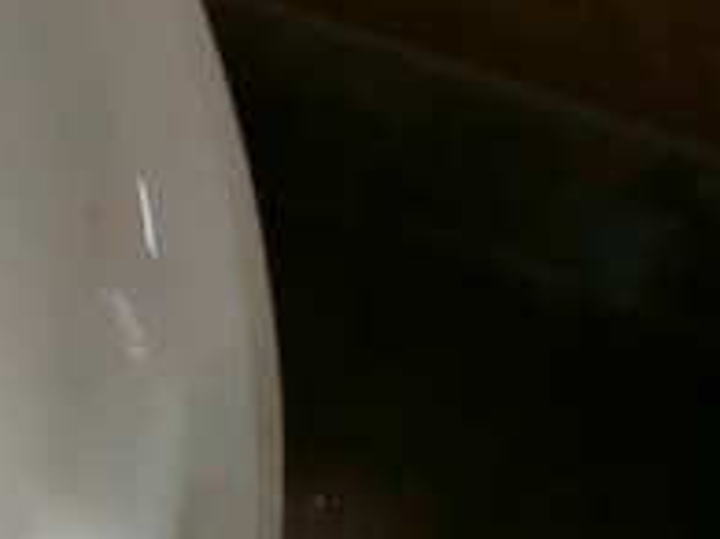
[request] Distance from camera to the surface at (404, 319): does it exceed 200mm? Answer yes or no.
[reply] no
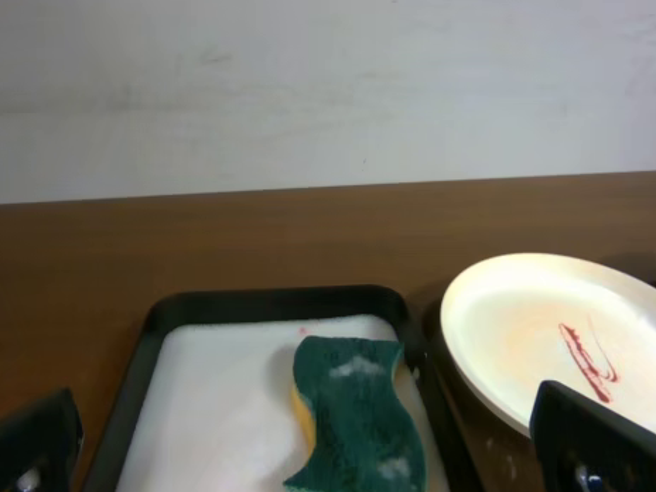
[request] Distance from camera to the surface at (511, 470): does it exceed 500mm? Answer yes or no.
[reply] no
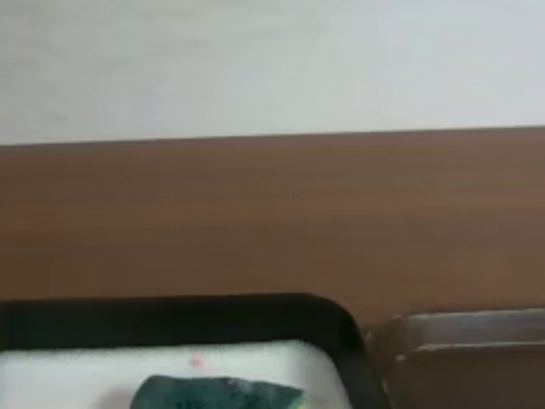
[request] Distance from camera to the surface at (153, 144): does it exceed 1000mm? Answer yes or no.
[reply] no
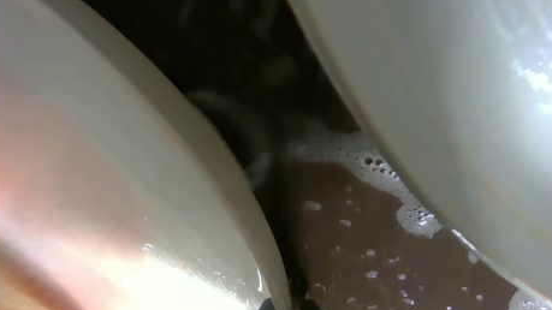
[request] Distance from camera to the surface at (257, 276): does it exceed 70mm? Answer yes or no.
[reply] yes
